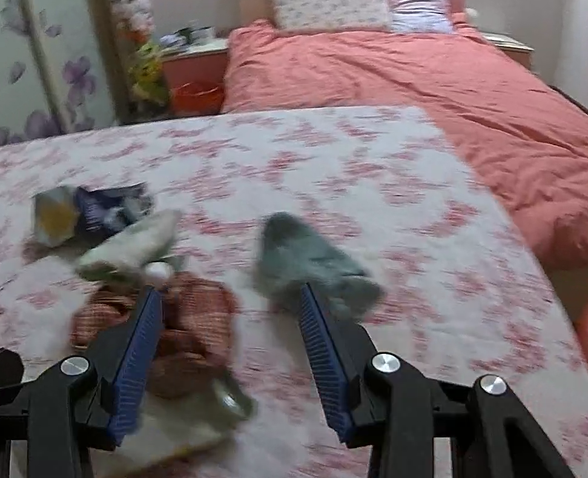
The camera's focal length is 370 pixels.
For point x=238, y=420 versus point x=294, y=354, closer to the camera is point x=238, y=420.
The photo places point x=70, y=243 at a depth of 280 mm.
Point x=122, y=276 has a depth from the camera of 194 mm.
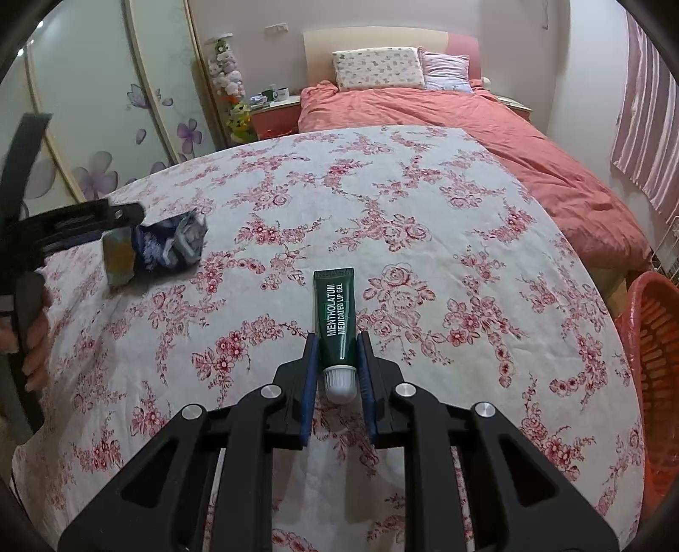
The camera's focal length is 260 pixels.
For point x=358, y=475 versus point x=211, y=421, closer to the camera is point x=211, y=421.
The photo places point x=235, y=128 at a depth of 1803 mm.
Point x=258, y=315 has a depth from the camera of 149 mm.
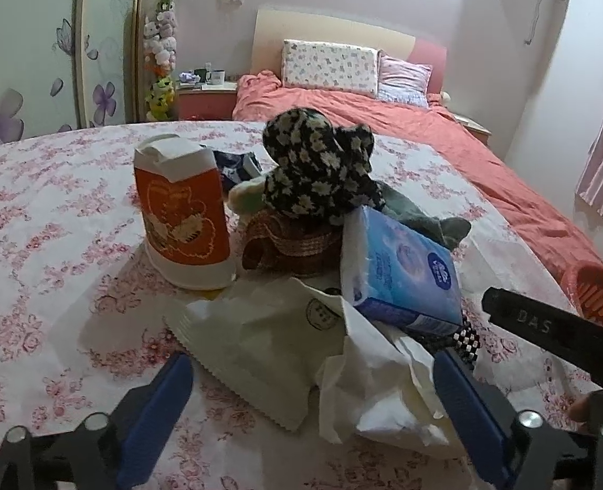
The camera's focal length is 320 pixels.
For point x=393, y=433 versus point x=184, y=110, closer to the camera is point x=393, y=433.
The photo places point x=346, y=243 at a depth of 159 mm.
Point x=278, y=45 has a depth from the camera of 1947 mm.
